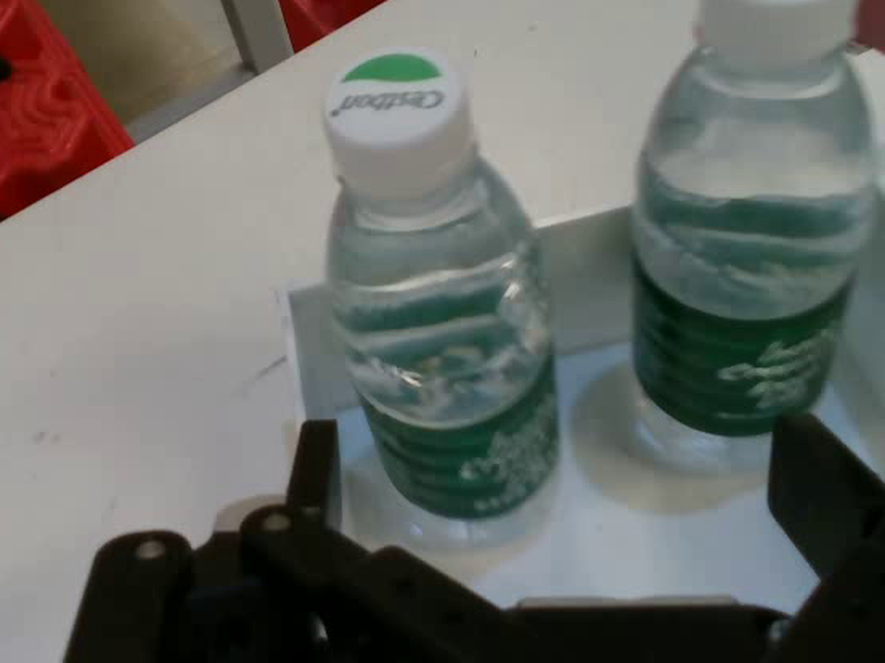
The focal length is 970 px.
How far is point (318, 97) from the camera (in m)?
0.505
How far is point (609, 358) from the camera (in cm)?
37.4
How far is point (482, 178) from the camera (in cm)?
23.2
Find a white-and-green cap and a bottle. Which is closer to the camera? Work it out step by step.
White-and-green cap: pixel (397, 116), depth ≈ 20.7 cm
Bottle: pixel (437, 284), depth ≈ 23.6 cm
Comparison: 20.7 < 23.6
Closer: white-and-green cap
